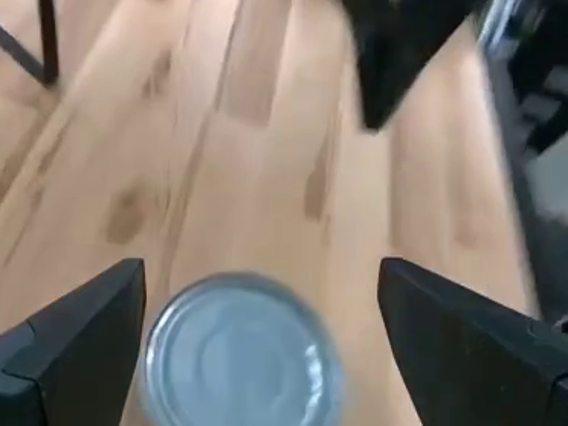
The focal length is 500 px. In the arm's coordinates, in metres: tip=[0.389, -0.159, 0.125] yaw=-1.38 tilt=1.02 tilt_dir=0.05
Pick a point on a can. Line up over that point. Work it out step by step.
Can: pixel (243, 367)
Going straight down, the gripper lands at: (189, 409)
Error right in the picture ≈ 0.022 m
Error up in the picture ≈ 0.017 m
Picture right, in the arm's axes = (cos(yaw), sin(yaw)) = (cos(-1.38), sin(-1.38)) = (0.190, -0.982)
Picture up, in the arm's axes = (-sin(yaw), cos(yaw)) = (0.982, 0.190)
Move = error right * picture right + error up * picture up = 0.022 * (0.190, -0.982) + 0.017 * (0.982, 0.190) = (0.021, -0.018) m
New position = tip + move = (0.389, -0.159) + (0.021, -0.018) = (0.410, -0.177) m
Distance to move = sqrt(0.021^2 + (-0.018)^2) = 0.028 m
Lined up already (within 0.02 m)? 0.028 >= 0.02, so no
